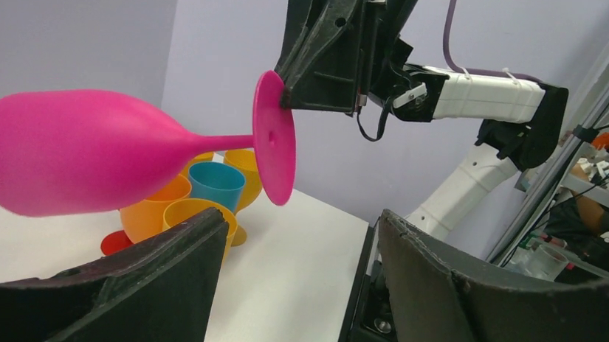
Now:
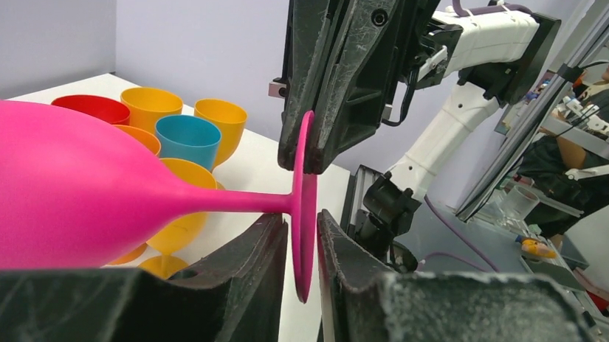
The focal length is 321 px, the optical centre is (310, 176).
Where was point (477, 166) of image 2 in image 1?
[499, 223]
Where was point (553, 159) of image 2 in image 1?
[585, 220]
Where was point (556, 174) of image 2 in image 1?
[591, 236]
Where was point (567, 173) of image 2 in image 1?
[602, 236]
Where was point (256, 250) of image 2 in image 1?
on the gripper
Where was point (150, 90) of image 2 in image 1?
hidden
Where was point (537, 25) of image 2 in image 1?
[542, 91]
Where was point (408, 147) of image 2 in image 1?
[423, 200]
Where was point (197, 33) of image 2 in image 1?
[232, 91]
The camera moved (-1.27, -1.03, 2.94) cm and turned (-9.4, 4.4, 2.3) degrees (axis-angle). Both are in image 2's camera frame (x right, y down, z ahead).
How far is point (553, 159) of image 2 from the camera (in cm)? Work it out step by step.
Match in image 1: (585, 220)
Lens distortion: small
With the camera's turn undone = (585, 220) rotated by (9.4, -4.4, -2.3) degrees = (544, 156)
Disparity in x = 544 - 553 = -9 px, too small to triangulate
Estimated depth ≈ 129.5 cm
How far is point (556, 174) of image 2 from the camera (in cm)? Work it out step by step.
Match in image 1: (591, 236)
Lens distortion: small
With the camera's turn undone = (591, 236) rotated by (9.4, -4.4, -2.3) degrees = (548, 171)
Disparity in x = 548 - 556 = -8 px, too small to triangulate
Estimated depth ≈ 127.9 cm
